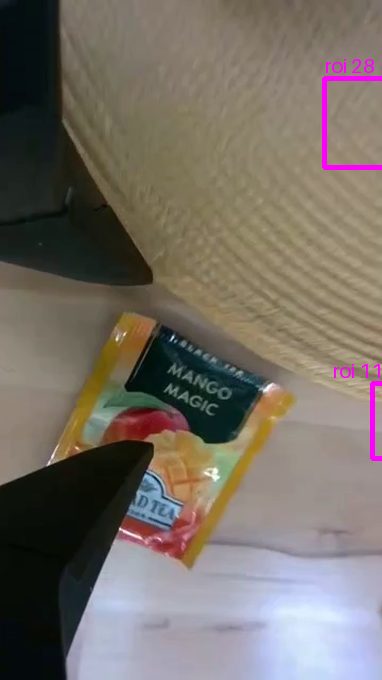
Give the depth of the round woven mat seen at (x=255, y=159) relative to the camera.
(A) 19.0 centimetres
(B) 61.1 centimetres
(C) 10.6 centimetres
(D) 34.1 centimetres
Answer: (C) 10.6 centimetres
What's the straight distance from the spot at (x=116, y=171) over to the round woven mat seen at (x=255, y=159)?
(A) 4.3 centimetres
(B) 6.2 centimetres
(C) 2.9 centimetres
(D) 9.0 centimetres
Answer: (A) 4.3 centimetres
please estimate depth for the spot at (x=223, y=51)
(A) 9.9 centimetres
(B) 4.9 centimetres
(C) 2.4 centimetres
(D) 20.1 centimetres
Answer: (A) 9.9 centimetres
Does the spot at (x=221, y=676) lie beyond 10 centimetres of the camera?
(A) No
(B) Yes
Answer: (B) Yes
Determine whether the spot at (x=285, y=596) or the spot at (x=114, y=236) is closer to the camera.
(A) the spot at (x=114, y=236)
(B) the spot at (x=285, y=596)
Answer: (A) the spot at (x=114, y=236)
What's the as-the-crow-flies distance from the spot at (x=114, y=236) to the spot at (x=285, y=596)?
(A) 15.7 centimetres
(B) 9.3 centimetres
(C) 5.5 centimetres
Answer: (A) 15.7 centimetres
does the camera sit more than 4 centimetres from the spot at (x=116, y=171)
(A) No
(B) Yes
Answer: (B) Yes
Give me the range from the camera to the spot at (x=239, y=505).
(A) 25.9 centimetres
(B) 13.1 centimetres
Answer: (B) 13.1 centimetres
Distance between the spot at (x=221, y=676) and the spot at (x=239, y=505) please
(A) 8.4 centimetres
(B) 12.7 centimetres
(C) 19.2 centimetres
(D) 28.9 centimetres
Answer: (A) 8.4 centimetres
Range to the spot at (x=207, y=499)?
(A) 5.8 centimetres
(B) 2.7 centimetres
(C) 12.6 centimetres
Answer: (C) 12.6 centimetres
